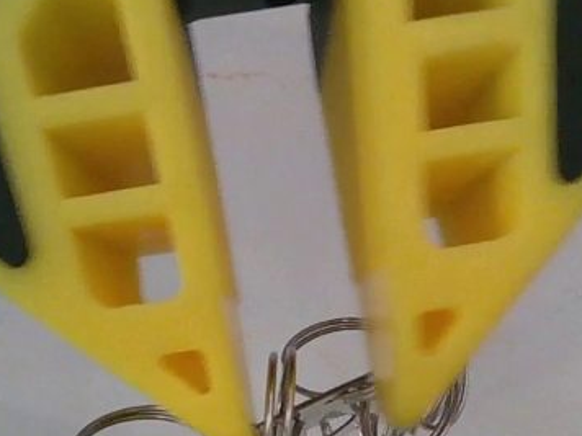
Depth estimate for pixel (331, 240), please. Answer in a sentence. -> Its depth is about 37.3 centimetres.
What's the depth of pixel (213, 400) in this frame? Tell me briefly. -> About 7.5 centimetres.
I want to know how far pixel (59, 222) is from the camera. Tell me briefly. -> Maybe 6.9 centimetres.
From the camera's point of view, is pixel (170, 35) or pixel (296, 10) farther away? Answer in a sentence. -> My answer is pixel (296, 10).
How far away does pixel (541, 283) sit from the point where this was shot? Tell me briefly. -> Somewhere near 38.9 centimetres.
Tell me the distance from the camera to pixel (420, 160). Tell me briefly. -> Depth: 7.1 centimetres.
